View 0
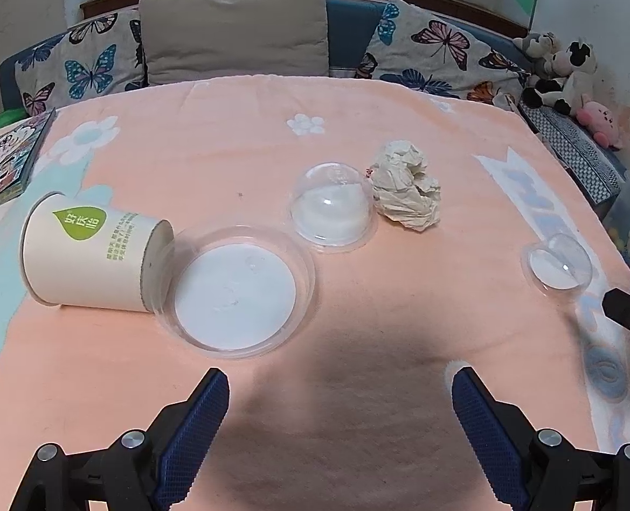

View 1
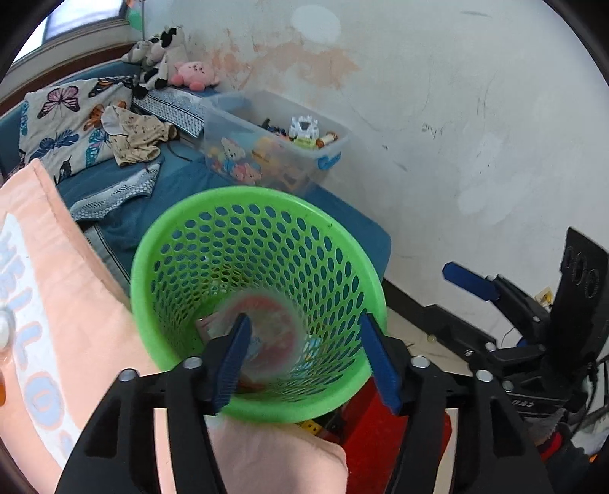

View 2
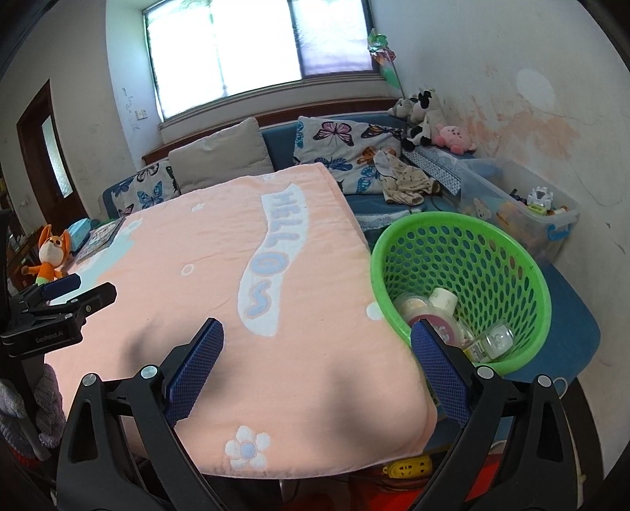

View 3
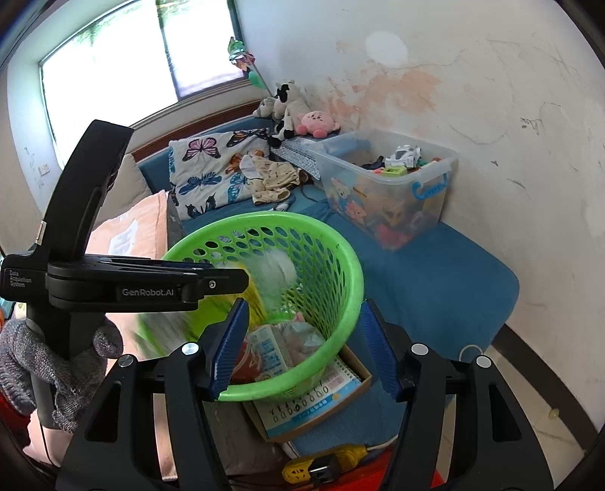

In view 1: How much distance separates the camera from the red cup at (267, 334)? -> 0.377 m
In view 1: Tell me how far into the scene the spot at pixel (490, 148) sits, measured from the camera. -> 0.498 m
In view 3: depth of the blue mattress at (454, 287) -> 0.511 m
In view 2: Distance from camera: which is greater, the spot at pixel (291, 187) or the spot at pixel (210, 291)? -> the spot at pixel (291, 187)
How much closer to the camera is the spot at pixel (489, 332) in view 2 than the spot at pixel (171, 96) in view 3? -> 1.254 m
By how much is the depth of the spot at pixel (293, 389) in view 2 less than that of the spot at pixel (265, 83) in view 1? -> 0.520 m
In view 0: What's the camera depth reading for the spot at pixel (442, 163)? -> 0.307 m
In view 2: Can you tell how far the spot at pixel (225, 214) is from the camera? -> 0.501 m
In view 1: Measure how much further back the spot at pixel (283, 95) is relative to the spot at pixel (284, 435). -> 0.581 m
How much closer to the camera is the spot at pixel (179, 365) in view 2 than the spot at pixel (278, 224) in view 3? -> 0.274 m
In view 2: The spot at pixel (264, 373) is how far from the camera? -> 0.212 m
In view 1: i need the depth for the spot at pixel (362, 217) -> 0.859 m
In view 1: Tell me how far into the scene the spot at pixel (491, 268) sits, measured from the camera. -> 0.721 m
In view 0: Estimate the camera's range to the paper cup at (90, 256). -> 0.142 m
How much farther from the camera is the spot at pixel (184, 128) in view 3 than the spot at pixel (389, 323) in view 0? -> 1.160 m
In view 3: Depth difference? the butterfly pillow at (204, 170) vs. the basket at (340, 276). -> 0.859 m
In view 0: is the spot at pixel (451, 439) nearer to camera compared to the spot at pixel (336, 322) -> yes
